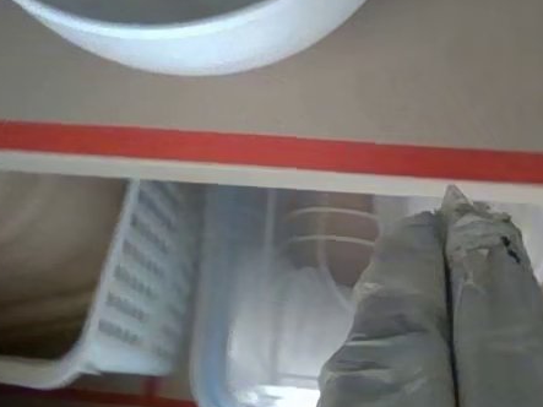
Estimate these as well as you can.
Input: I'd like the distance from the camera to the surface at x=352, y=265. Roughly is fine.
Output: 44 cm
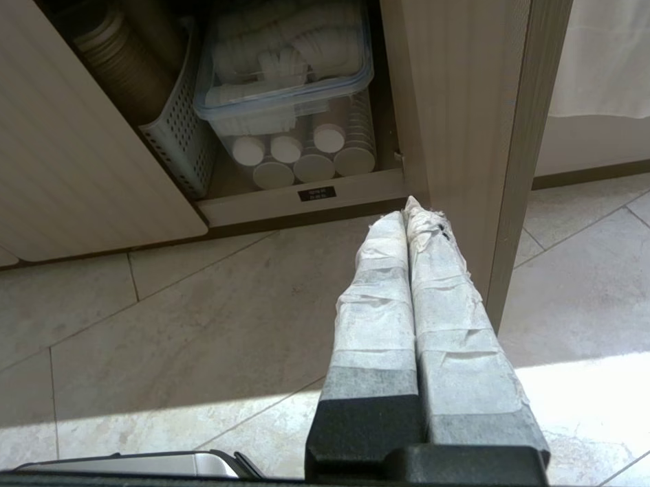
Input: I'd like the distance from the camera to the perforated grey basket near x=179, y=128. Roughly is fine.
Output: 85 cm
